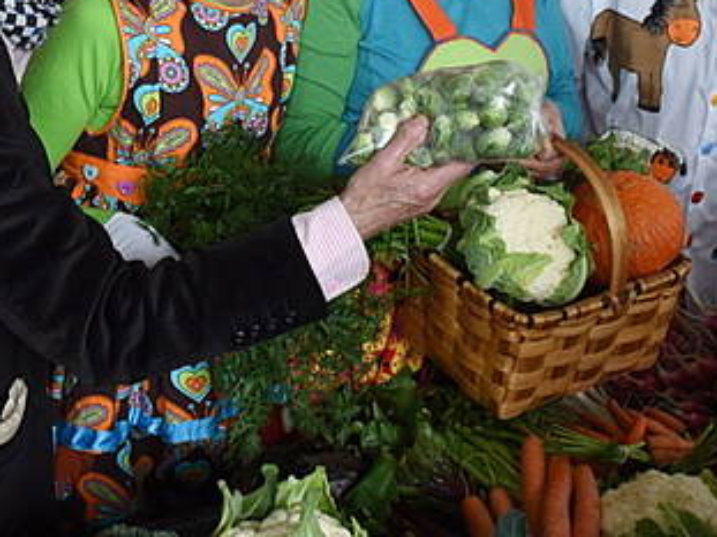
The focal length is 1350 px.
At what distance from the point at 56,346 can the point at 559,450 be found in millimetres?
850

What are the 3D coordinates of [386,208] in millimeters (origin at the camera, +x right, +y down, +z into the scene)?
(39, -83, 1879)

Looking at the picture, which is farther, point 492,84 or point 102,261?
point 492,84

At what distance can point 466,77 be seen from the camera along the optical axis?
6.84 ft

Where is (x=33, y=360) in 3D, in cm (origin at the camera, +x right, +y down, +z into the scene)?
(-44, 12, 191)

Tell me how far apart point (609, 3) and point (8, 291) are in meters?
1.66

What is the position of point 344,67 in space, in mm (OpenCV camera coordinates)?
(-25, -362, 2431)

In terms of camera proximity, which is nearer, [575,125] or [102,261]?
[102,261]

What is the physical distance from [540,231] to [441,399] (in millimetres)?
387

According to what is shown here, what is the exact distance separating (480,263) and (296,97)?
0.59 metres

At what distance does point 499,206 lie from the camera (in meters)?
2.03

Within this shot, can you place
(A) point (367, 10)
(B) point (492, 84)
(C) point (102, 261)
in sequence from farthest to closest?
1. (A) point (367, 10)
2. (B) point (492, 84)
3. (C) point (102, 261)

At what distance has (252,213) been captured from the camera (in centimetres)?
208

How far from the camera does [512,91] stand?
81.9 inches

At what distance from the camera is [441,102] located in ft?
6.75

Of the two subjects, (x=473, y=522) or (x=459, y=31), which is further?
(x=459, y=31)

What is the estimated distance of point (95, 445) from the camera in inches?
90.5

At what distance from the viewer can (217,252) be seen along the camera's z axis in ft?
5.96

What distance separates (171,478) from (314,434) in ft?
1.02

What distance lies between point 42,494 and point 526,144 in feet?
2.88

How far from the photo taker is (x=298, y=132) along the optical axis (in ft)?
7.81

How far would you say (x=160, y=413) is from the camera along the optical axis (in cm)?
229

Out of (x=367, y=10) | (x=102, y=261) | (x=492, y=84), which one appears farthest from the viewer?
(x=367, y=10)
